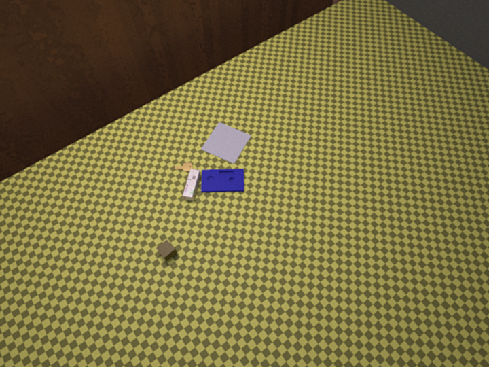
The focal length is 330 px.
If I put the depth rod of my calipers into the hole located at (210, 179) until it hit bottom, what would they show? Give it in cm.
0.4 centimeters.
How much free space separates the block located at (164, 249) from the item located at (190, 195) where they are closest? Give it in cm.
12.0 centimeters.
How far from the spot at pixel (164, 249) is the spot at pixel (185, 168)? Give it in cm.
23.8 centimeters.
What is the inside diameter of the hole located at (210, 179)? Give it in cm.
1.9 centimeters.
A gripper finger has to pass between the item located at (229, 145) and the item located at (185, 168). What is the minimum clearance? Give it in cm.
5.3 centimeters.
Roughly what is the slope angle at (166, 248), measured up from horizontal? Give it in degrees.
0°.
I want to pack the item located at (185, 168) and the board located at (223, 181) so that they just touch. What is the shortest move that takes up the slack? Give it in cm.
2.8 centimeters.
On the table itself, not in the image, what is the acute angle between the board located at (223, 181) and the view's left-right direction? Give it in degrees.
1°.
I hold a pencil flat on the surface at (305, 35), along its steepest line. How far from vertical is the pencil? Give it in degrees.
90°.
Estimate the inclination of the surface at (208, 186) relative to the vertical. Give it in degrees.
90°.
